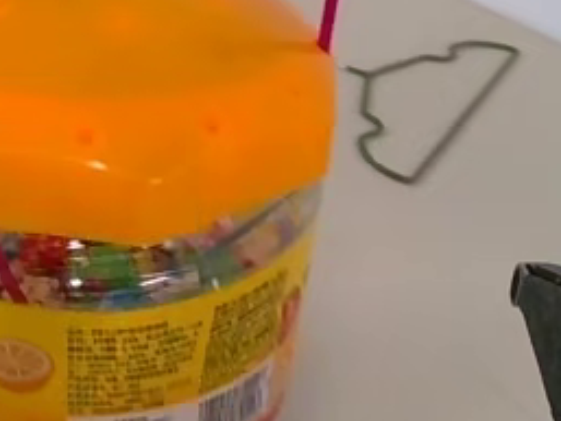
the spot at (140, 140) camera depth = 19 centimeters
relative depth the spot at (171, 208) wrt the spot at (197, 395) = -4 centimeters
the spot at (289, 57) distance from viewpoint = 23 centimeters
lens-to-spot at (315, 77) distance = 23 centimeters
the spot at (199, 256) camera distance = 21 centimeters
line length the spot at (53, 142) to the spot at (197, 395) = 9 centimeters
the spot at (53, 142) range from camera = 19 centimeters
